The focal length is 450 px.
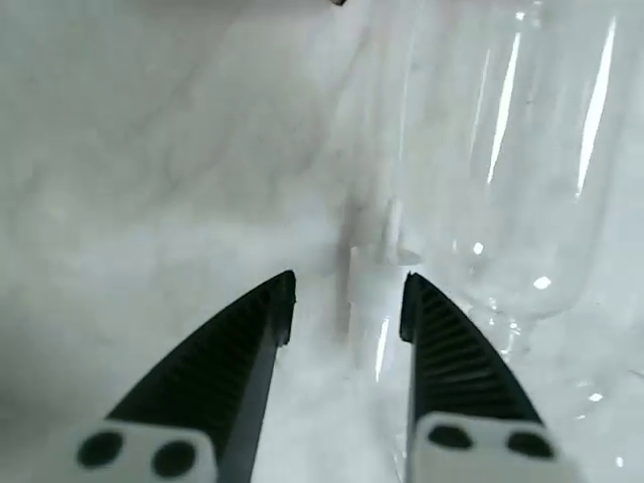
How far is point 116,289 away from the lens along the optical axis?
5.67 inches

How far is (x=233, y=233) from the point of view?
0.480 feet

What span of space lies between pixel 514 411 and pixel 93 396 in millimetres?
132

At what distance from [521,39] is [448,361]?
110 mm

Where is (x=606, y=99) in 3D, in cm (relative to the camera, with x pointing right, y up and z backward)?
(9.3, 4.9, -15.5)

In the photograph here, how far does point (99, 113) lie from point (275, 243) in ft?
0.211

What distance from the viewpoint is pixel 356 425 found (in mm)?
164

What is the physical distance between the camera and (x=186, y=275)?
0.146 meters

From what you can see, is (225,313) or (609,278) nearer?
(225,313)

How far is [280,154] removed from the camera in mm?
144

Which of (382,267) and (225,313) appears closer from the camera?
(225,313)

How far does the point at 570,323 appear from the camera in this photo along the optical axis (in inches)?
6.63

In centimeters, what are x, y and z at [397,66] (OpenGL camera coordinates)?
(2.1, 5.5, -14.4)

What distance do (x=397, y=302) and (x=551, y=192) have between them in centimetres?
6.6

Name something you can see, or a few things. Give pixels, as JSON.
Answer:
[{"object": "clear bottle", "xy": [513, 151]}]

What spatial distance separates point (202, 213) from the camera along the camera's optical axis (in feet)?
0.471

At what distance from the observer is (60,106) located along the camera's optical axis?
132 mm
